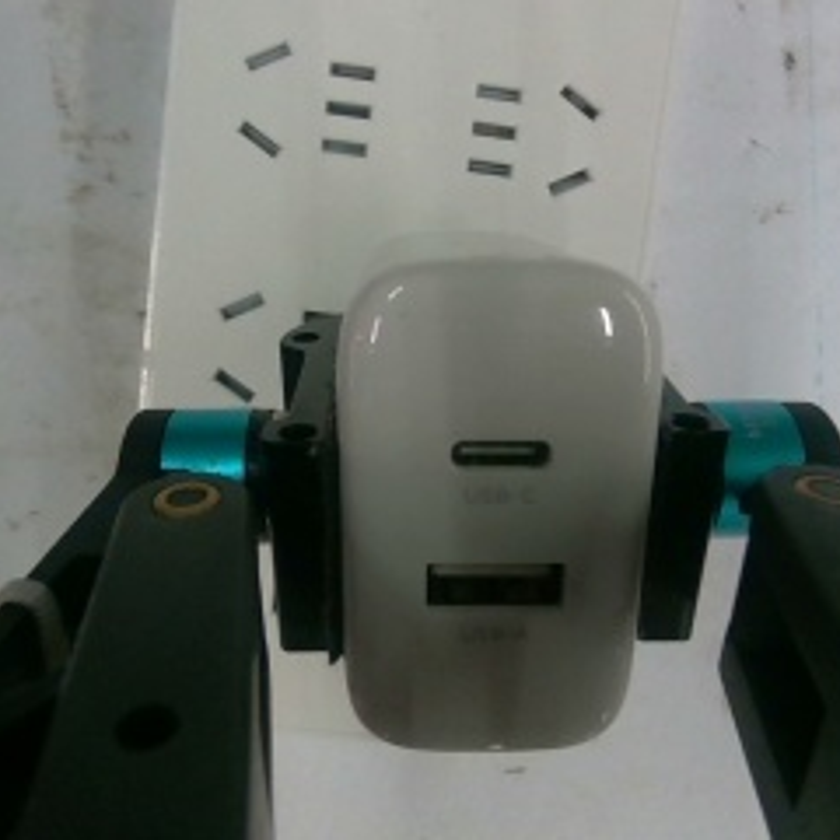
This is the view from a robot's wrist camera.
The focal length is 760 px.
Operator: Looking at the white charger located at (495, 526), how wide is it? (Unit: cm) No need to be exact. Digits only.
Robot: 3
Operator: Before I go further, how long is the white charger located at (495, 526)? (Unit: cm) No need to be exact. Digits only.
Robot: 6
Operator: I'd like to know which is nearer the camera: the power strip located at (414, 145) or the white charger located at (495, 526).
Robot: white charger
